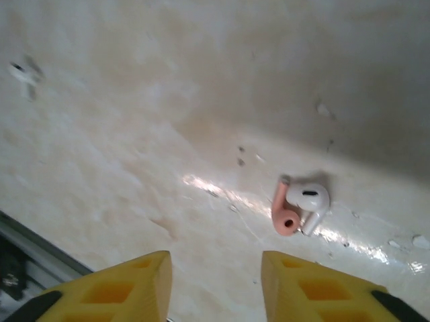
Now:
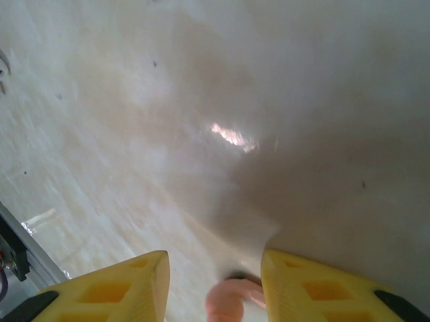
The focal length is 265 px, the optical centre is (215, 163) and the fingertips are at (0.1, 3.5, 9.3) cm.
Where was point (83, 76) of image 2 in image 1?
[103, 59]
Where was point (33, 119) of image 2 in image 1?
[58, 107]
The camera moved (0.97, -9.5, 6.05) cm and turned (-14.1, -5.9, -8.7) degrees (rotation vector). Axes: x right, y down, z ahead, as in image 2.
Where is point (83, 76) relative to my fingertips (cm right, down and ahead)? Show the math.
Same point in image 1: (103, 59)
Lens distortion: small
With the camera's turn undone = (103, 59) rotated by (14.1, 5.9, 8.7) degrees = (144, -37)
Parallax in y = -37 - 76 = -113 px
Pixels from centre = -37 - 163 = -200 px
Depth = (focal length × move down - pixels from centre × move ahead) / parallax = (265 × (-9.5) - (-200) × 6.05) / (-113) = (-2517.5 - (-1210)) / (-113) = -1307.5 / (-113) = 11.6 cm
Right of the camera = (x - centre x) × depth / focal length = (83 - 215) × 11.6 / 265 = -5.8 cm
Down from the camera = (y - centre y) × depth / focal length = (76 - 163) × 11.6 / 265 = -3.8 cm
Offset = (right, down, depth) - fingertips = (-5.8, -3.8, 11.6) - (0.1, 3.5, 9.3) = (-5.9, -7.3, 2.3) cm
Would the fingertips close on that exact spot? no
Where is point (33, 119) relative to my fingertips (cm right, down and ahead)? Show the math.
Same point in image 1: (58, 107)
Lens distortion: small
With the camera's turn undone = (58, 107) rotated by (14.1, 5.9, 8.7) degrees = (95, 16)
Parallax in y = 16 - 119 = -103 px
Pixels from centre = 16 - 163 = -147 px
Depth = (focal length × move down - pixels from centre × move ahead) / parallax = (265 × (-9.5) - (-147) × 6.05) / (-103) = (-2517.5 - (-889.35)) / (-103) = -1628.15 / (-103) = 15.8 cm
Right of the camera = (x - centre x) × depth / focal length = (33 - 215) × 15.8 / 265 = -10.9 cm
Down from the camera = (y - centre y) × depth / focal length = (119 - 163) × 15.8 / 265 = -2.6 cm
Offset = (right, down, depth) - fingertips = (-10.9, -2.6, 15.8) - (0.1, 3.5, 9.3) = (-11.0, -6.1, 6.5) cm
Would the fingertips close on that exact spot? no
